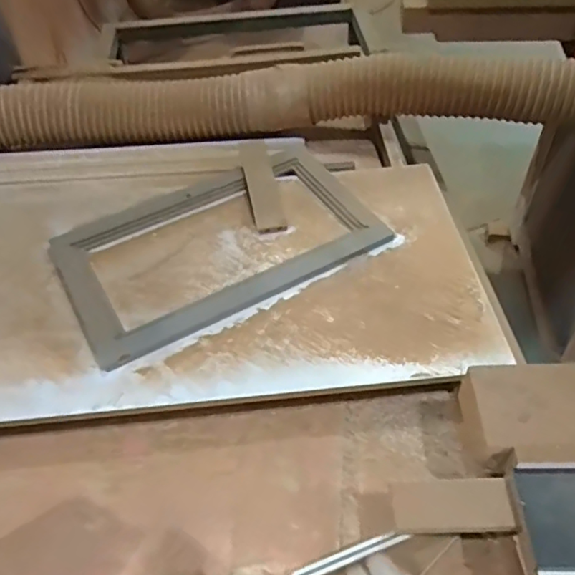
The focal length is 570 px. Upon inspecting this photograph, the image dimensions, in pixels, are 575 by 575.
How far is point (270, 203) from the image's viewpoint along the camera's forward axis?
0.869 m

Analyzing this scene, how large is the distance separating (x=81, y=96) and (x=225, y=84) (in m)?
0.270

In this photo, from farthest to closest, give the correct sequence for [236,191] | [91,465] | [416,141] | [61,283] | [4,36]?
[4,36], [416,141], [236,191], [61,283], [91,465]

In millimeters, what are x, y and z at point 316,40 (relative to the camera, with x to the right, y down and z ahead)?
(83, -696, 1606)

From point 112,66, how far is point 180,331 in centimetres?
84.4

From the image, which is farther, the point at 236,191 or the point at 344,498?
the point at 236,191

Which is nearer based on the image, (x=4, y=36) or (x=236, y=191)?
(x=236, y=191)

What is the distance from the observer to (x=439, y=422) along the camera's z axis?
26.47 inches

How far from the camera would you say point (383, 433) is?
675 mm

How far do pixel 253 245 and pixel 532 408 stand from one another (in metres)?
0.435

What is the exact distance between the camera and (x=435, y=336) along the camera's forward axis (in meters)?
0.692

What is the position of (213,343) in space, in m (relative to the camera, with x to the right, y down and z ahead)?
(-0.091, 0.069, 0.694)

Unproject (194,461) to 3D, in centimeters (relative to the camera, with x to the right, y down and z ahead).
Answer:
(-10.9, 20.4, 66.1)

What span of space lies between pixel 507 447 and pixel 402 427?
186mm

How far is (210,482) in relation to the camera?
64.2 centimetres

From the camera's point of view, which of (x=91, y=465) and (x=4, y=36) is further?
(x=4, y=36)

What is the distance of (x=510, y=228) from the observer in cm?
194.5

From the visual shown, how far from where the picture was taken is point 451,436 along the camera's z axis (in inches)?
26.10

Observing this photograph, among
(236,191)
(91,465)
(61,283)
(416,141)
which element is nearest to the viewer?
(91,465)

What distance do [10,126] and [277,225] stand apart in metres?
0.571

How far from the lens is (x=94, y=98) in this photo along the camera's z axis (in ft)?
3.453

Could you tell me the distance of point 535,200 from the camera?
1701 mm

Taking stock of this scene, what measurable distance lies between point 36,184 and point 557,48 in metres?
1.164
